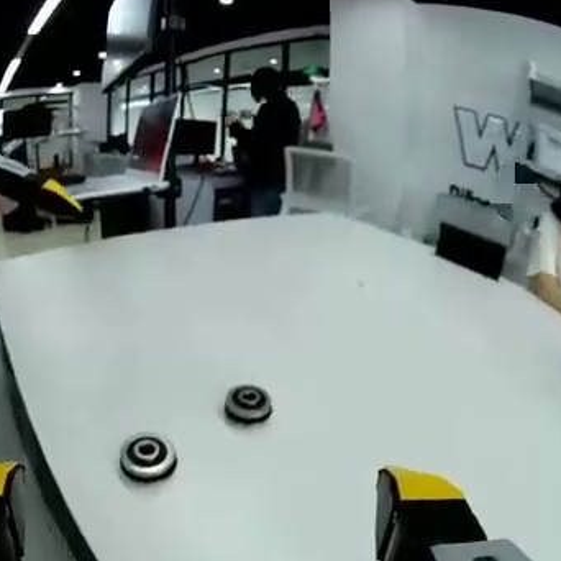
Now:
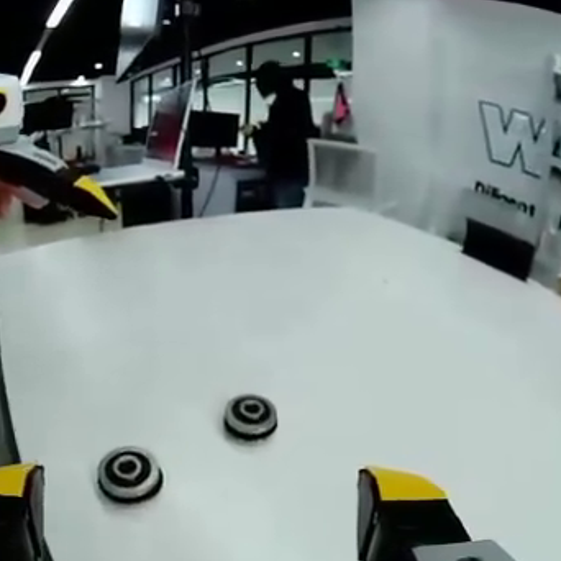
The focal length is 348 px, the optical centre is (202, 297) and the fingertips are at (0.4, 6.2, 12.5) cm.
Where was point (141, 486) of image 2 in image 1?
[158, 467]
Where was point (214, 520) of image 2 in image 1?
[225, 494]
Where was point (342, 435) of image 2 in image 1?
[335, 423]
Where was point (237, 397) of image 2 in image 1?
[235, 387]
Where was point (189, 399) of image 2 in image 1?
[191, 390]
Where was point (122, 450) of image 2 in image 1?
[141, 435]
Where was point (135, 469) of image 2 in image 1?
[153, 452]
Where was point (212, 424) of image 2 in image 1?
[214, 410]
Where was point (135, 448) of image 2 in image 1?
[152, 434]
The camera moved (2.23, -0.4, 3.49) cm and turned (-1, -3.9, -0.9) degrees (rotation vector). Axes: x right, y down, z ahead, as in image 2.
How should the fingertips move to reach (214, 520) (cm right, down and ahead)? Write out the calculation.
Same point in image 1: (225, 494)
Lens distortion: too large to triangulate
Depth by eye ~ 19.2 cm
Right of the camera ~ 0.8 cm
Down from the camera ~ 14.5 cm
From the fingertips = (right, down, depth) - fingertips = (0.8, 14.5, 19.2) - (0.4, 6.2, 12.5) = (0.4, 8.3, 6.7) cm
If I closed now, would that point be between the fingertips? no
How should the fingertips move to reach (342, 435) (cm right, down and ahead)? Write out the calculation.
Same point in image 1: (335, 423)
Lens distortion: too large to triangulate
Depth by eye ~ 25.3 cm
Right of the camera ~ 11.5 cm
Down from the camera ~ 11.3 cm
From the fingertips = (right, down, depth) - fingertips = (11.5, 11.3, 25.3) - (0.4, 6.2, 12.5) = (11.1, 5.1, 12.8) cm
If I closed now, would that point be between the fingertips? no
